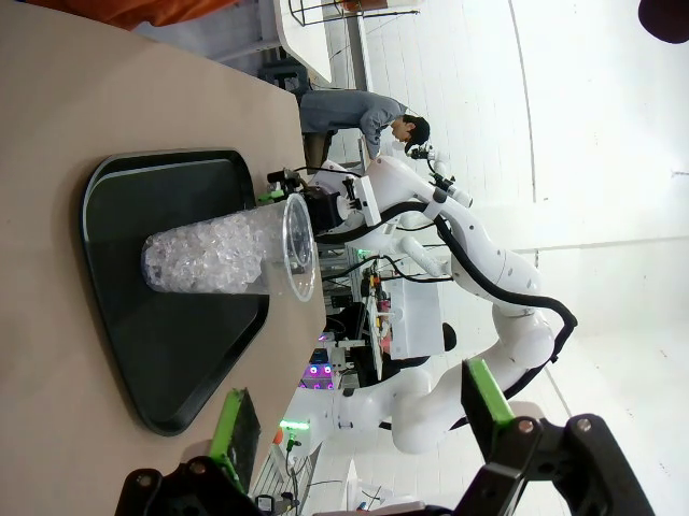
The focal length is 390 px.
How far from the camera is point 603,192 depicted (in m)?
3.654

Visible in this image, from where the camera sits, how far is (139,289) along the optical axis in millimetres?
320

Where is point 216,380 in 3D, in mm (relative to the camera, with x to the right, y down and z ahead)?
(-163, 121, 433)

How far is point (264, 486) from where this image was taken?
0.799 metres

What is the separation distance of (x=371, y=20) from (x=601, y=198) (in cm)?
316.5

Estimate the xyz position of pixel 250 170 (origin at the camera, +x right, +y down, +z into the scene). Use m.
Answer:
(-0.165, -0.174, 0.589)

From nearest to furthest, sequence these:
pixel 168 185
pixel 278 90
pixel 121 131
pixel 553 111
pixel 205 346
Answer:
pixel 121 131 → pixel 168 185 → pixel 205 346 → pixel 278 90 → pixel 553 111

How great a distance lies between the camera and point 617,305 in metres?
3.986

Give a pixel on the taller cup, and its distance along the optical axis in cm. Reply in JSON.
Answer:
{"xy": [221, 255], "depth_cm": 30.3}

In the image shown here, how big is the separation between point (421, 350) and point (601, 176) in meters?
3.011

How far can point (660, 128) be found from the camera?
3242 millimetres

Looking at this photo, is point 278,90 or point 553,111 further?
point 553,111

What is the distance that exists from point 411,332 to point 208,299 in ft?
7.406

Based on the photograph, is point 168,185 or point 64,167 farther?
point 168,185

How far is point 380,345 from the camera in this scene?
109.77 inches

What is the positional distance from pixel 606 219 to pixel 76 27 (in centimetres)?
473.1

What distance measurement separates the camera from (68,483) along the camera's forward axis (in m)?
0.203

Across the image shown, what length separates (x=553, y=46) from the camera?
10.622 ft
